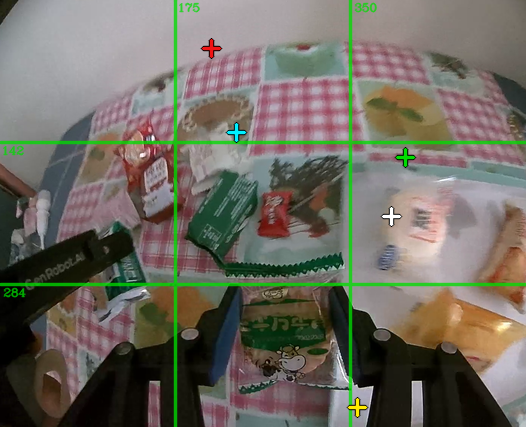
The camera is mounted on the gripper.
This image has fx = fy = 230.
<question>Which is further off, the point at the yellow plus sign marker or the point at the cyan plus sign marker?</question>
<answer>The point at the cyan plus sign marker</answer>
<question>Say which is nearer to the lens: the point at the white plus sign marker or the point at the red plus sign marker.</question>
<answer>The point at the white plus sign marker</answer>
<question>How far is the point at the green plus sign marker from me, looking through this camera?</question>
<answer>About 202 millimetres</answer>
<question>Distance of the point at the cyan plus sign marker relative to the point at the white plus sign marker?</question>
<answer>About 198 millimetres</answer>
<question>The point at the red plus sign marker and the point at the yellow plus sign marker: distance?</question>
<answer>About 531 millimetres</answer>
